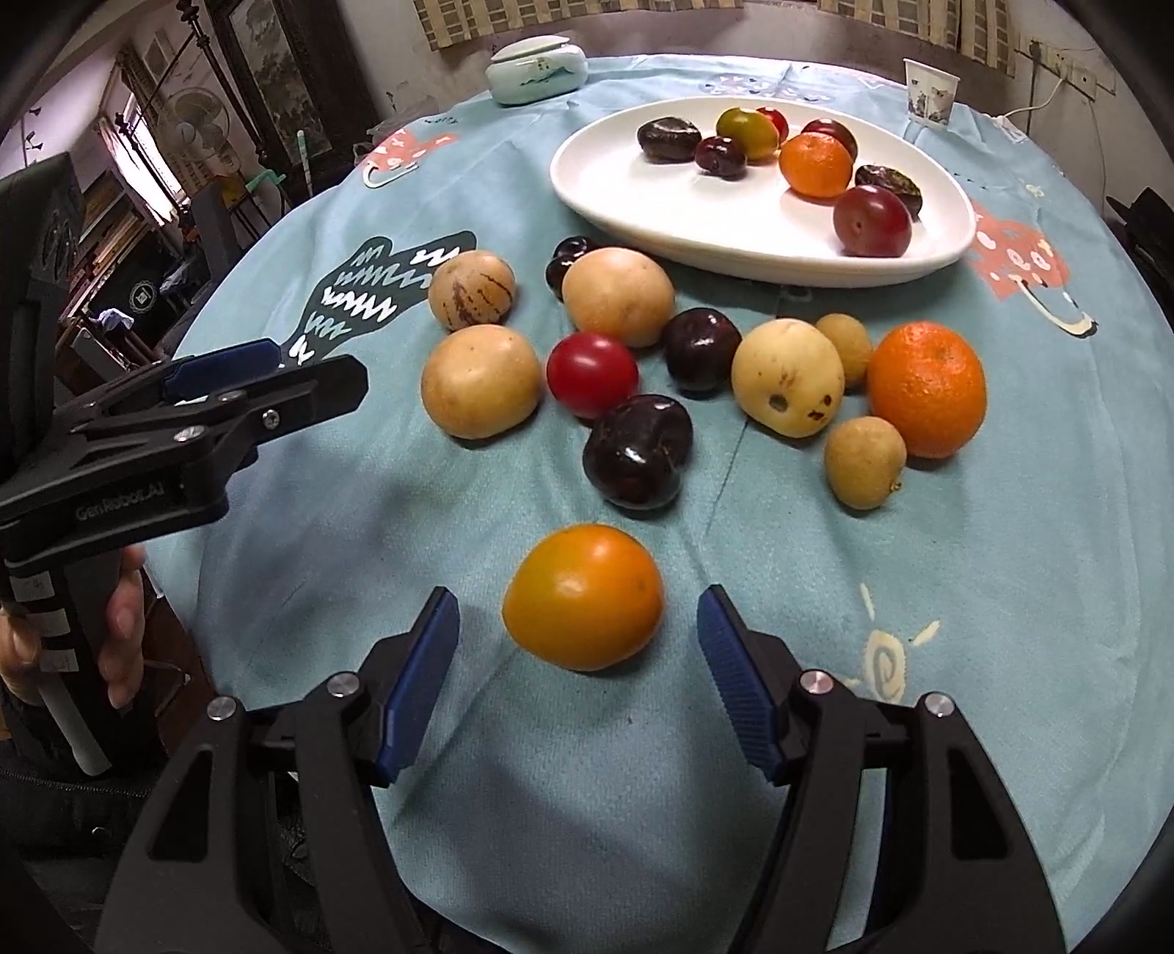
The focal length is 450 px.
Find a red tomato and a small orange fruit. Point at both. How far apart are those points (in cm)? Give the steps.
Red tomato: pixel (593, 372), depth ≈ 14.5 cm
Small orange fruit: pixel (585, 601), depth ≈ 10.0 cm
Difference across the image ≈ 6.3 cm
Depth difference = 14.5 - 10.0 = 4.5 cm
Total distance = sqrt(difference across the image^2 + depth difference^2) = sqrt(6.3^2 + 4.5^2) = 7.7 cm
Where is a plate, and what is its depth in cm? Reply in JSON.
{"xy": [752, 227], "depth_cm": 19.8}
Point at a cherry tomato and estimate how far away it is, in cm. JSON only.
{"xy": [874, 227], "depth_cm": 14.6}
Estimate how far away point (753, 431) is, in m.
0.147
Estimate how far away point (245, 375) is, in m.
0.162
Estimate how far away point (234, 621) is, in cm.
14.1
